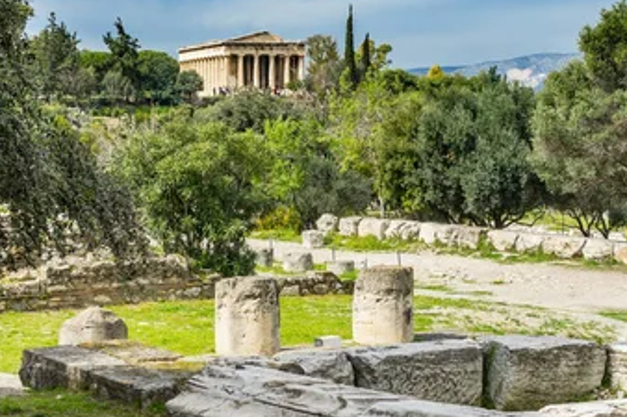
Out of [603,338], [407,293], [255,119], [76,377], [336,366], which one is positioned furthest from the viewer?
[255,119]

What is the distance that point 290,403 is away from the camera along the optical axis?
247 inches

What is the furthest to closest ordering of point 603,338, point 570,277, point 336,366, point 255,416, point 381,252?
point 381,252 → point 570,277 → point 603,338 → point 336,366 → point 255,416

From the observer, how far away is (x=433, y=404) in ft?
18.9

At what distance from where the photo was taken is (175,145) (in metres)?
19.9

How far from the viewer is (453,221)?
33904 mm

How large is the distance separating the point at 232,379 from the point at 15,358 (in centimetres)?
668

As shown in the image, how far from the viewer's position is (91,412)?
334 inches

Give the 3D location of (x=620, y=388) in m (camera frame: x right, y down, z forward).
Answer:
(2.63, 1.54, 9.18)

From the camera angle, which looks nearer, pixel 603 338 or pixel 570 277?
pixel 603 338

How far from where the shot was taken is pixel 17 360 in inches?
504

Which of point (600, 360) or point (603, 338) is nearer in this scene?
point (600, 360)

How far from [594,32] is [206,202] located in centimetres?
1270

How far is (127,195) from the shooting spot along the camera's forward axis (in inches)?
344

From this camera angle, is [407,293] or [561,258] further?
[561,258]

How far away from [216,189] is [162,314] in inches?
137

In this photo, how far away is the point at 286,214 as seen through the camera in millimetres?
35889

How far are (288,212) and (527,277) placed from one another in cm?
1347

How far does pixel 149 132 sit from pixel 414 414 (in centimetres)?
1562

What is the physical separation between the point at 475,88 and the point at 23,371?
43.2 meters

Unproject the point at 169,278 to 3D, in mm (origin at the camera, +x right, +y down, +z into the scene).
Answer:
(-2578, 1260, 19081)

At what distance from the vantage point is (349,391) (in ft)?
20.8

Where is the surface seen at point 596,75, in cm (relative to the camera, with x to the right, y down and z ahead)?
(732, -346, 2735)
